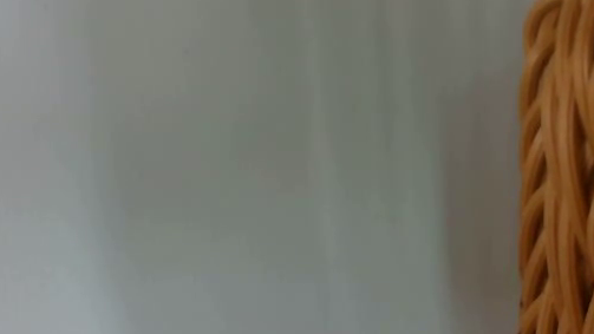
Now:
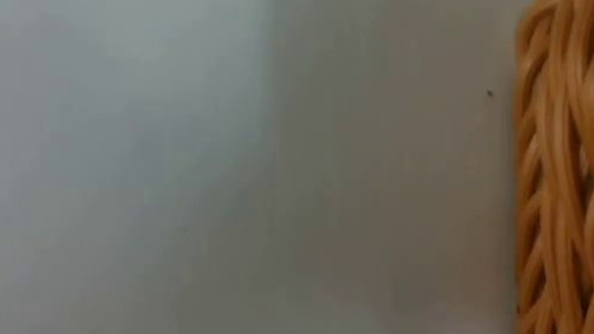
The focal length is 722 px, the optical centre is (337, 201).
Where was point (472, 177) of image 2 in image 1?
[456, 50]
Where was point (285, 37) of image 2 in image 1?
out of view
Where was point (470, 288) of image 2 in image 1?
[459, 129]
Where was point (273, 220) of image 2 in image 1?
[326, 72]
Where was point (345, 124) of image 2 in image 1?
[369, 10]
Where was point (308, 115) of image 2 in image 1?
[345, 3]
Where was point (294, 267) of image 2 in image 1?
[340, 105]
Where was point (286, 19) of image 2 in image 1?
out of view
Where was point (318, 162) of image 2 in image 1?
[353, 35]
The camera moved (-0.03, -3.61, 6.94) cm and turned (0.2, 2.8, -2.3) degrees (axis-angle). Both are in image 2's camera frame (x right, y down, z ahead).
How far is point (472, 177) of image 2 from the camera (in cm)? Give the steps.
Same point in image 1: (456, 50)
Lens distortion: small
Without the rotation = (456, 50) rotated by (-0.2, -2.8, 2.3) degrees = (426, 58)
Parallax in y = 58 - 177 = -119 px
Pixels from centre = 58 - 201 = -143 px
Depth = (focal length * move down - pixels from centre * move ahead) / parallax = (722 * (-3.61) - (-143) * 6.94) / (-119) = (-2606.42 - (-992.42)) / (-119) = -1614 / (-119) = 13.6 cm
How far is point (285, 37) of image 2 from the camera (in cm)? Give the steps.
Same point in image 1: out of view, so can't triangulate
Estimated depth ≈ 11.1 cm
